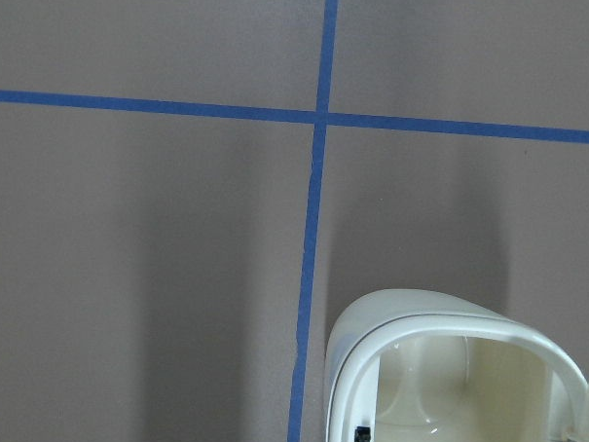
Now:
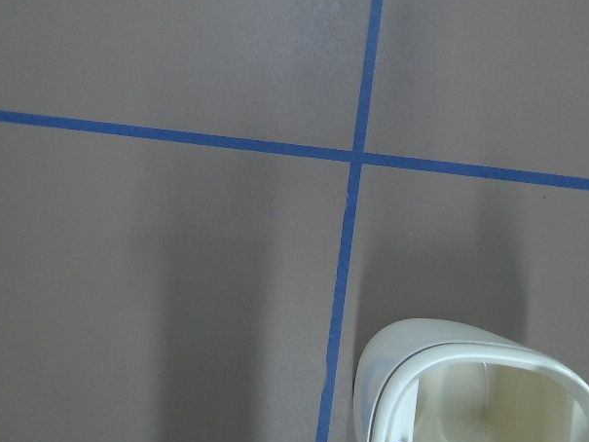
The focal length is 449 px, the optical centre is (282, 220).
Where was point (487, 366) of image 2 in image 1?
[466, 337]
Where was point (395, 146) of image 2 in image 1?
[362, 104]
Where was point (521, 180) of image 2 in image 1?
[499, 135]
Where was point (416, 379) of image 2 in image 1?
[377, 355]
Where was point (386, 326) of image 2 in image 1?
[359, 299]
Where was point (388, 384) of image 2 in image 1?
[347, 362]
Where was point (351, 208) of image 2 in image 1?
[317, 174]
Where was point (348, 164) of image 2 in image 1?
[311, 125]
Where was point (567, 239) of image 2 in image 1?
[550, 197]
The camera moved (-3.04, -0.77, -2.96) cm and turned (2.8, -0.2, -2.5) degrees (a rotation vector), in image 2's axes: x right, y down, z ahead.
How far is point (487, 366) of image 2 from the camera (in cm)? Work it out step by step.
Same point in image 1: (466, 337)
Lens distortion: small
Corrected for the turn = (466, 337) rotated by (-2.8, 0.2, 2.5) degrees = (465, 369)
Disparity in x = 465 - 487 = -22 px
Pixels from centre = 465 - 282 = 183 px
Depth = (focal length * move right - pixels from centre * move ahead) / disparity = (449 * (-3.04) - 183 * (-2.96)) / (-22) = (-1364.96 - (-541.68)) / (-22) = -823.28 / (-22) = 37.4 cm
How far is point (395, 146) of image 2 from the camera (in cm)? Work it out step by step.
Same point in image 1: (362, 104)
Lens distortion: small
Corrected for the turn = (362, 104) rotated by (-2.8, 0.2, 2.5) degrees = (367, 131)
Disparity in x = 367 - 395 = -28 px
Pixels from centre = 367 - 282 = 85 px
Depth = (focal length * move right - pixels from centre * move ahead) / disparity = (449 * (-3.04) - 85 * (-2.96)) / (-28) = (-1364.96 - (-251.6)) / (-28) = -1113.36 / (-28) = 39.8 cm
